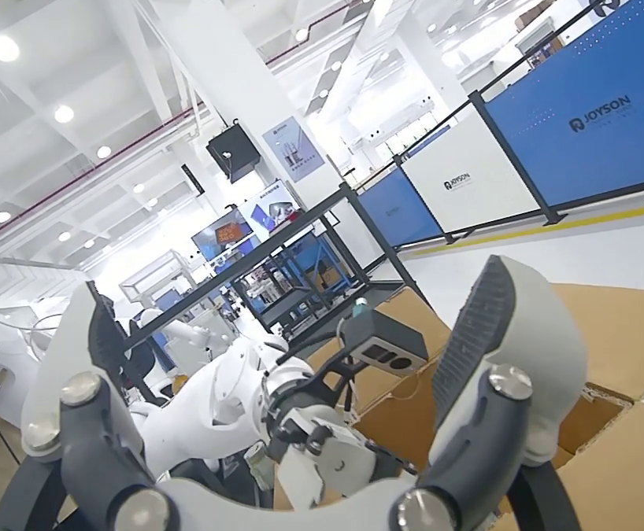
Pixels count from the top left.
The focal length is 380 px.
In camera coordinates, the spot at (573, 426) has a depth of 0.433 metres.
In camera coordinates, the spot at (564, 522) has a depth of 0.077 metres.
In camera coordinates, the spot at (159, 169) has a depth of 5.807 metres.
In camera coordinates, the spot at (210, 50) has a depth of 3.495 metres.
